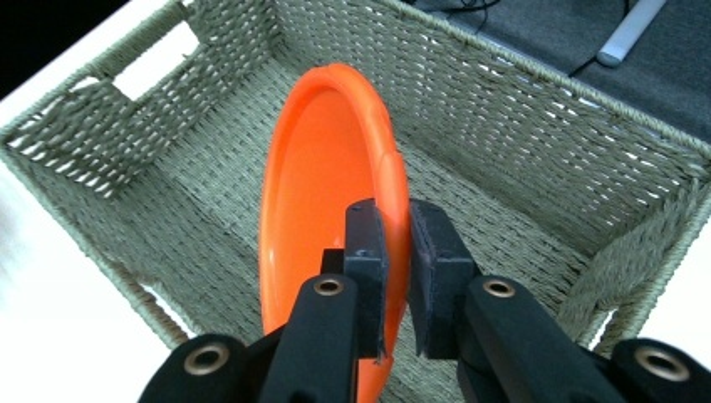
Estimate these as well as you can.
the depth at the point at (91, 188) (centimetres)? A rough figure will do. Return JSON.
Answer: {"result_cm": 33}
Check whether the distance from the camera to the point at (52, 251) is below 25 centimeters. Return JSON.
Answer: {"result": false}
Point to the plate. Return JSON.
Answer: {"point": [324, 192]}
